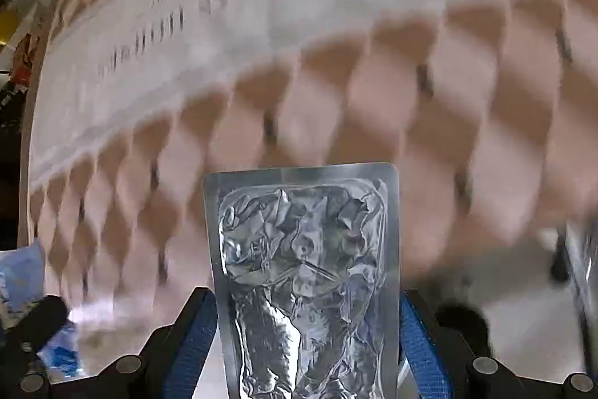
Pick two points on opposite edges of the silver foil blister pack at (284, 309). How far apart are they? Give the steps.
Actual size ≈ 6.1 cm
Opposite edges: (219, 311), (398, 308)
Size in pixels = √((398 - 219)² + (311 - 308)²) = 179 px
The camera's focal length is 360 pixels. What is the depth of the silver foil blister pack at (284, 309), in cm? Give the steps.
Depth = focal length × actual size / size in pixels = 360 × 6.1 / 179 = 12.3 cm
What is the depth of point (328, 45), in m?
0.264
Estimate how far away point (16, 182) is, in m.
0.861
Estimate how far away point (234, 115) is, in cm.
28.4
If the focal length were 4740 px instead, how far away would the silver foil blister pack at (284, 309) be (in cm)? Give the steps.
Depth = focal length × actual size / size in pixels = 4740 × 6.1 / 179 = 161.5 cm
